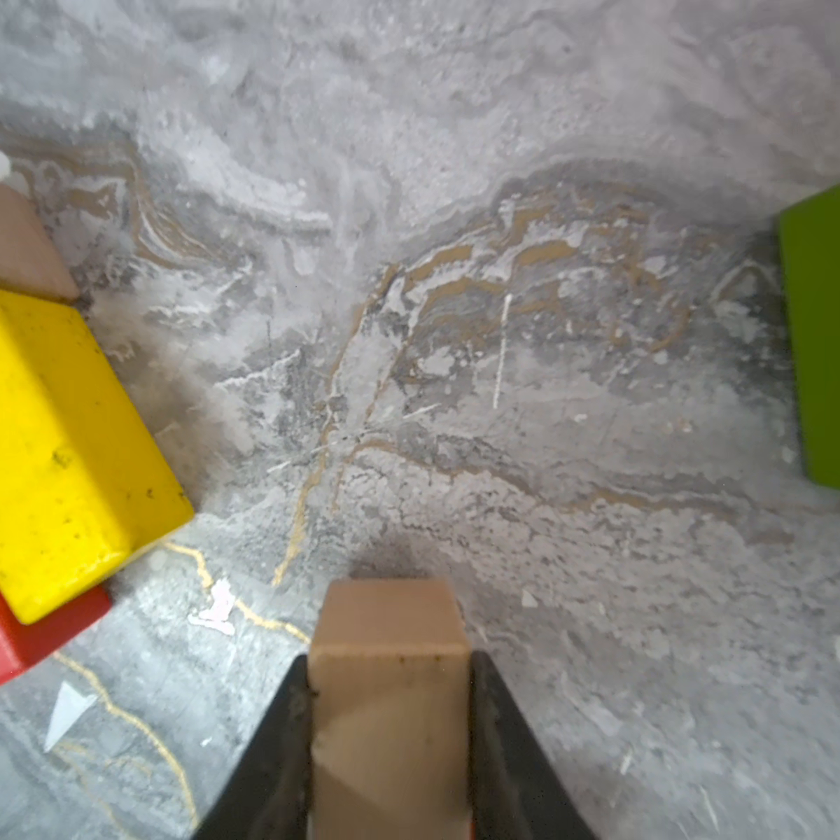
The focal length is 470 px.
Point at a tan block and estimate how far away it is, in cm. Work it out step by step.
Location: (390, 649)
Opposite edges: (312, 709), (467, 709)
Size in the image = 467 − 312 = 155 px
True size ≈ 2.6 cm
Distance from the camera = focal length × true size ÷ size in the image = 470 × 2.6 ÷ 155 = 7.9 cm
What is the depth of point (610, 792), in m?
0.12
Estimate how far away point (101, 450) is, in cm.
9.7
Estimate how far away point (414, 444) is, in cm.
11.6
